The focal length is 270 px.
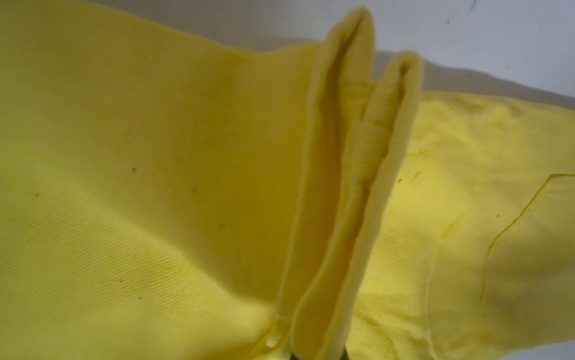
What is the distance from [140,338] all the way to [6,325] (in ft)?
0.173

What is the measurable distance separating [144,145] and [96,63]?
3.2 cm

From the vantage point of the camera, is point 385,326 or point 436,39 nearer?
point 436,39

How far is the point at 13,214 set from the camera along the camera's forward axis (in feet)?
0.394

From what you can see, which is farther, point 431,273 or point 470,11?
point 431,273

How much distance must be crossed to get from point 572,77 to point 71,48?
0.880 feet

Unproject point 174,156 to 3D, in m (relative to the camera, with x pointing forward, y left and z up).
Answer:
(0.124, 0.048, 0.009)

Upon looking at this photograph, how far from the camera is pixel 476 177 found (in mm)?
156

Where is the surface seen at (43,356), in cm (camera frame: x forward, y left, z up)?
(13.6, 11.4, -7.9)

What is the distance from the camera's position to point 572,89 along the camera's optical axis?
161mm

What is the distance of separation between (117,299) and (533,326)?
1.085ft

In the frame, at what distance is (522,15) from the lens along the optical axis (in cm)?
14.2

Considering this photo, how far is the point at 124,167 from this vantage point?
0.397 ft

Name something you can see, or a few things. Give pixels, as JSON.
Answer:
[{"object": "ridge", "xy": [343, 194]}]

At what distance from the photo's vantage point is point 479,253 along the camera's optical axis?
0.183 meters

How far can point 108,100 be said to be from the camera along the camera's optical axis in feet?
0.383

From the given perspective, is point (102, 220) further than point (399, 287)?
No

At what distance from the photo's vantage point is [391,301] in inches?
6.89
